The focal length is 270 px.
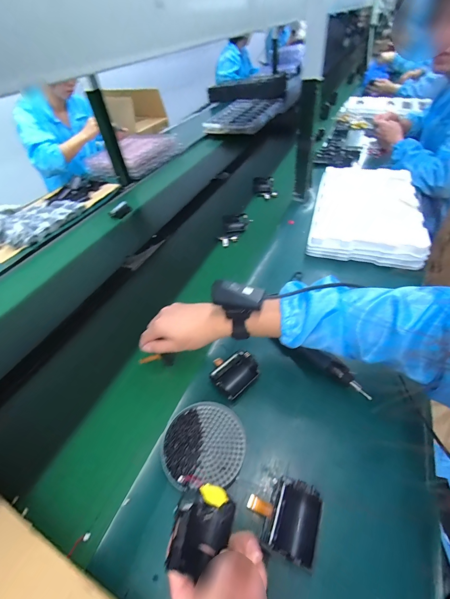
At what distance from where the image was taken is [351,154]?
3.446 ft

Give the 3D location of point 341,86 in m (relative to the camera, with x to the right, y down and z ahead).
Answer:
(0.815, -1.485, 1.908)

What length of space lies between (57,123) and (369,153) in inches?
53.17

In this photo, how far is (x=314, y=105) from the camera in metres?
0.71

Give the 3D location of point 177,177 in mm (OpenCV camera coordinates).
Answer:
(-245, -626, 1403)

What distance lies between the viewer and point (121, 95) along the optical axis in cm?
141.1

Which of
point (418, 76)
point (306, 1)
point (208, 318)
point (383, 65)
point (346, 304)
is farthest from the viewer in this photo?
point (383, 65)

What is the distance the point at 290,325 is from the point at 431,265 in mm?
679

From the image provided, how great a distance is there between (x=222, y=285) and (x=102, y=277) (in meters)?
1.00

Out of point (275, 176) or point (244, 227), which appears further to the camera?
point (275, 176)

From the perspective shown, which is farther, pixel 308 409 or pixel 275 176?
pixel 275 176

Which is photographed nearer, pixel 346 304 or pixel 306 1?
pixel 346 304

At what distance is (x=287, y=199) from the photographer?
84.6 centimetres

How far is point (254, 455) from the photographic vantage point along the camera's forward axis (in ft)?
1.25

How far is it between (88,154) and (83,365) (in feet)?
3.63

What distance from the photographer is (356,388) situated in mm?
421

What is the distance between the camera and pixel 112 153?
3.299 feet

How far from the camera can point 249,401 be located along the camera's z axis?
43.0 cm

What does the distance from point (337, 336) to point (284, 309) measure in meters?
0.07

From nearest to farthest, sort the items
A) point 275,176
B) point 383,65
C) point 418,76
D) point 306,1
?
point 306,1 < point 275,176 < point 418,76 < point 383,65

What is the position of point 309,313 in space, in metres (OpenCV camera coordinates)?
(0.109, 0.018, 0.352)

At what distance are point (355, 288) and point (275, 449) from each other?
0.25 metres

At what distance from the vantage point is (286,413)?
42.3 cm
